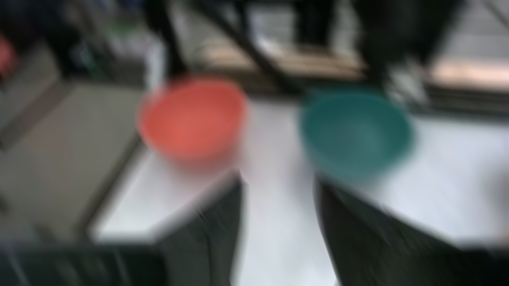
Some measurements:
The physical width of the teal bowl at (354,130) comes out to 14.2 cm.
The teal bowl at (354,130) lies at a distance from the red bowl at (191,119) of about 26.6 cm.
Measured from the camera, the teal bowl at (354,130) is 39.9 cm away.
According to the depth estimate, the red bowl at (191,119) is 43.5 cm from the camera.
